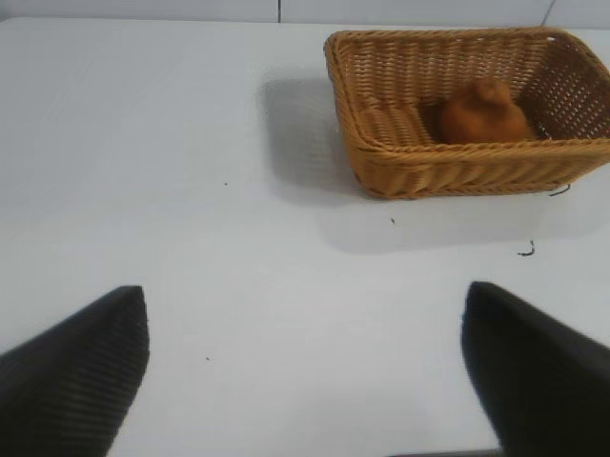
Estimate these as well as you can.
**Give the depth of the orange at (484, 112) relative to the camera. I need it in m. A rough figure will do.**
Maybe 0.48 metres.

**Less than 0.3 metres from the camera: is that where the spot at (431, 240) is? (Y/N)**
N

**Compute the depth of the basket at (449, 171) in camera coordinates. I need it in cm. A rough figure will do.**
Around 43 centimetres.

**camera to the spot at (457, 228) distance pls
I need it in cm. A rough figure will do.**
Roughly 46 centimetres.

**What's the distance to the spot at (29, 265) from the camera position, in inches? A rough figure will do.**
I'd estimate 16 inches.

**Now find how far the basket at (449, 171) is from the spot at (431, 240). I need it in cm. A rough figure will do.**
It's about 7 centimetres.

